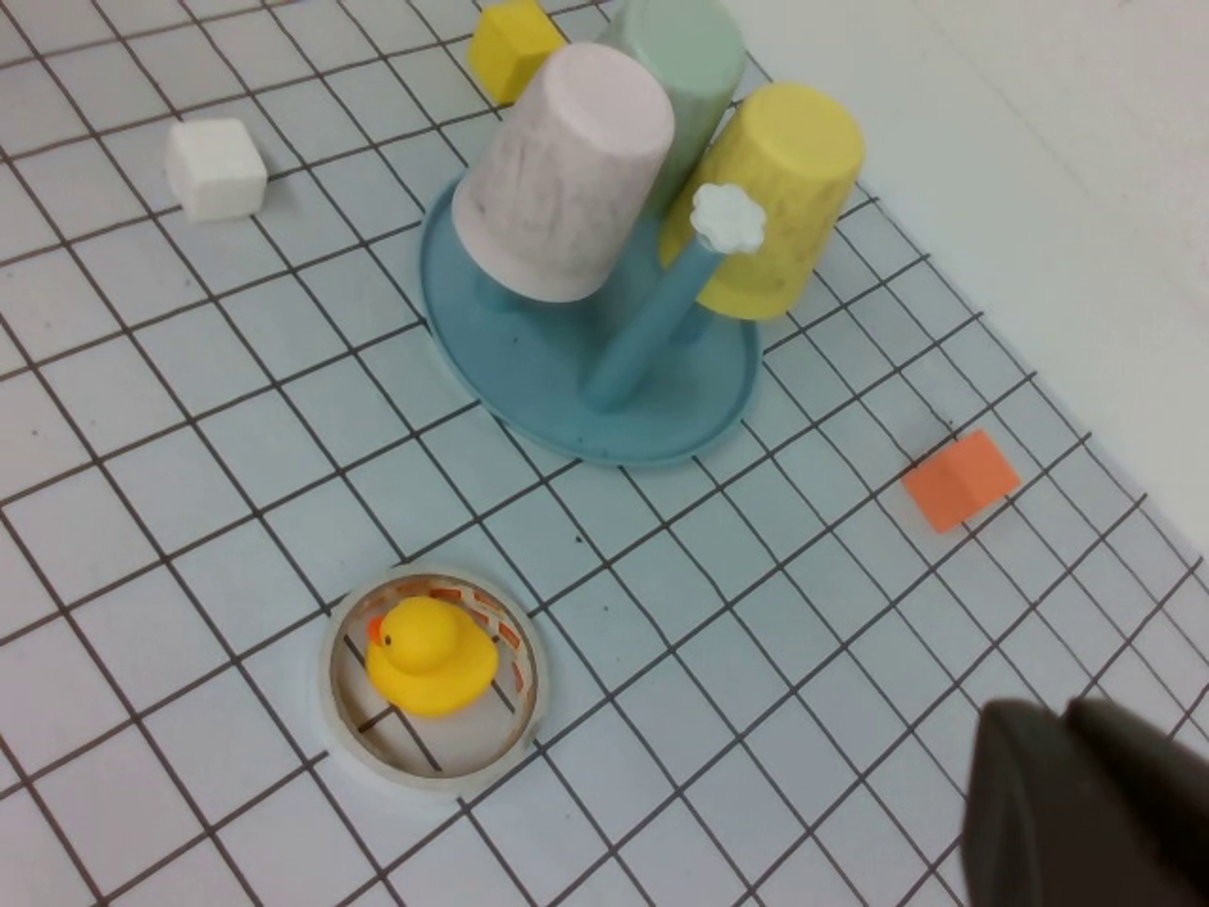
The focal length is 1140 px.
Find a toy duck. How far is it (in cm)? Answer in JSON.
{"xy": [429, 662], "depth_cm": 42.8}
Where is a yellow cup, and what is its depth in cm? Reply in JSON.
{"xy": [790, 146], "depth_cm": 48.1}
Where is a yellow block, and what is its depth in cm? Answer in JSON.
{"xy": [518, 36], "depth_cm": 62.0}
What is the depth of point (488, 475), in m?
0.52
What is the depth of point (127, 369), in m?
0.47
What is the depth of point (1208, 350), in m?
0.64
